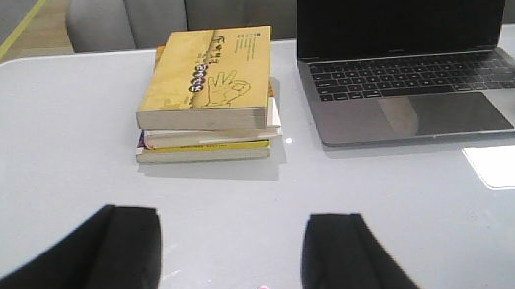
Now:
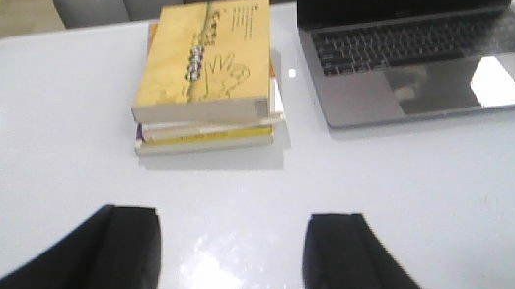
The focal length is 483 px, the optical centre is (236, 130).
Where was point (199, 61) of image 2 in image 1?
[203, 76]
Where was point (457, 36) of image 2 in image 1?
[446, 72]
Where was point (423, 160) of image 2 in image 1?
[414, 177]
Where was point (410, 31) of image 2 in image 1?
[402, 66]
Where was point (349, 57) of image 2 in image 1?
[344, 86]
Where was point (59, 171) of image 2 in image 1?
[60, 173]
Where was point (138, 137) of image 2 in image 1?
[140, 145]
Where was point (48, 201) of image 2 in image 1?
[48, 200]
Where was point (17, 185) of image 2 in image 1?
[17, 185]
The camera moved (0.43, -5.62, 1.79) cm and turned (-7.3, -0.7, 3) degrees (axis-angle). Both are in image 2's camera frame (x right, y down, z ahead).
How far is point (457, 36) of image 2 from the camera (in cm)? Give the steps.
In image 1: (446, 72)
Lens distortion: small
Corrected for the turn = (446, 72) rotated by (7.3, 0.7, -3) degrees = (453, -4)
Shift in y = -4 - 36 = -40 px
Pixels from centre = -4 - 130 = -134 px
Depth = (focal length · move down - pixels from centre · move ahead) / shift = (483 · (-5.62) - (-134) · 1.79) / (-40) = (-2714.46 - (-239.86)) / (-40) = -2474.6 / (-40) = 61.9 cm
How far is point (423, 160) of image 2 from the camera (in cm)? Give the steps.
In image 1: (414, 177)
Lens distortion: small
Corrected for the turn = (414, 177) rotated by (7.3, 0.7, -3) degrees = (421, 106)
Shift in y = 106 - 160 = -54 px
Pixels from centre = 106 - 130 = -24 px
Depth = (focal length · move down - pixels from centre · move ahead) / shift = (483 · (-5.62) - (-24) · 1.79) / (-54) = (-2714.46 - (-42.96)) / (-54) = -2671.5 / (-54) = 49.5 cm
